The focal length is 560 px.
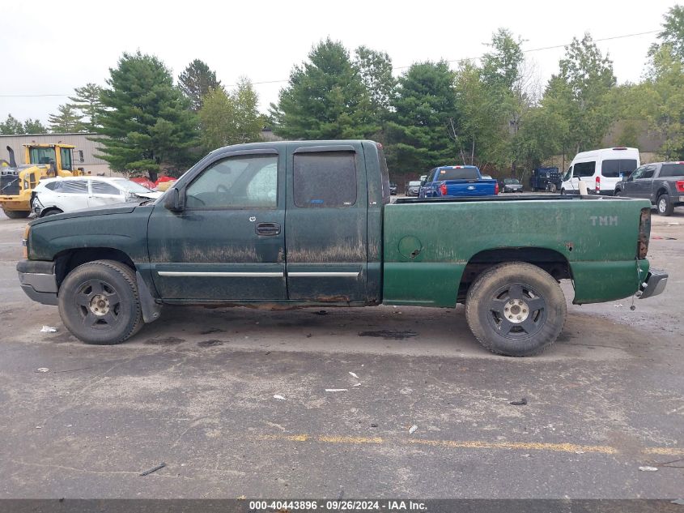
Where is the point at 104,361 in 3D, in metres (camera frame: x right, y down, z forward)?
(-2.21, 0.98, 5.19)

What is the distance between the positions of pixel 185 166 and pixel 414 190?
18323 millimetres

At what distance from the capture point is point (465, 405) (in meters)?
4.13

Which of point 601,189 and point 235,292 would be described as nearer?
point 235,292

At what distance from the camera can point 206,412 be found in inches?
160

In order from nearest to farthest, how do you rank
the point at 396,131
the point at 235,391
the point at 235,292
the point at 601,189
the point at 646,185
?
the point at 235,391 < the point at 235,292 < the point at 646,185 < the point at 601,189 < the point at 396,131

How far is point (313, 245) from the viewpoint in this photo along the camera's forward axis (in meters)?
5.18

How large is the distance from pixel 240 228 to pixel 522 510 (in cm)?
340

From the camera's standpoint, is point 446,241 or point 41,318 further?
point 41,318

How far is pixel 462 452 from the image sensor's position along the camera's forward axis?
3455mm

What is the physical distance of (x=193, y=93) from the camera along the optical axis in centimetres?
7194

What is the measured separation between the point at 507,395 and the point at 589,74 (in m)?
42.5

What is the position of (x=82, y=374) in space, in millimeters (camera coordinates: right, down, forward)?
(-2256, 1026, 4855)

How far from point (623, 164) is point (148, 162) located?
3090 cm

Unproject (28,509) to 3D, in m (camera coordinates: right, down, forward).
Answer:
(-1.63, 1.32, 2.92)

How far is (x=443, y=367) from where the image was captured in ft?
16.2

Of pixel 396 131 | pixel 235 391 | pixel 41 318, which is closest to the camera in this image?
pixel 235 391

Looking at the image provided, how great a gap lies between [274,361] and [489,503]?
2644mm

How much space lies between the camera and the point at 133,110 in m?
39.3

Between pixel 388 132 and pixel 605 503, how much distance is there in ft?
144

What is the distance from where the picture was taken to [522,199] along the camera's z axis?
6.09 metres

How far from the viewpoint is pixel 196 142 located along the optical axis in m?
41.6

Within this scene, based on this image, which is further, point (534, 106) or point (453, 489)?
point (534, 106)
